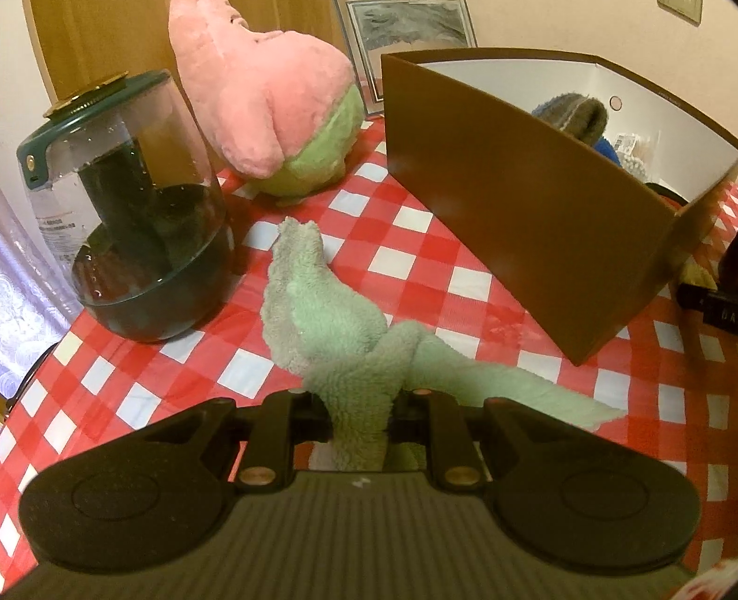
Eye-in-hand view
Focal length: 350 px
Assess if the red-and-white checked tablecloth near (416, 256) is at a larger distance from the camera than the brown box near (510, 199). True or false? True.
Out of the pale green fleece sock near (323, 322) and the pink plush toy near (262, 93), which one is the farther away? It would be the pink plush toy.
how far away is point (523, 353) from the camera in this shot About 19.6 centimetres.
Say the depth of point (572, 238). I'd say 15.2 centimetres.
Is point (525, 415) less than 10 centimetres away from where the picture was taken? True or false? True.
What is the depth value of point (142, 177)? I'd say 14.5 centimetres.
